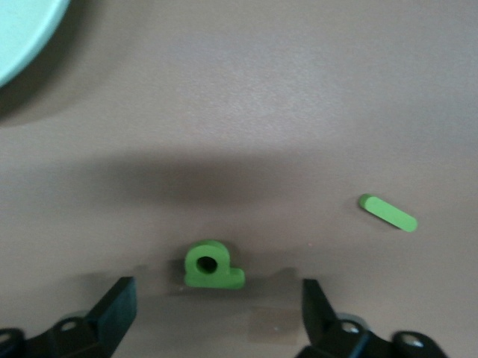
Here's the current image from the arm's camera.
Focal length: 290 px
Measuring x from the photo's centre, increasing to the left, is the blue plate at (28,22)'s horizontal error positive or negative?
Answer:
Positive.
Splitting the image down the middle, would the left piece hold more or less of the green bar at (370,203) than the right piece?
Answer:
Less.
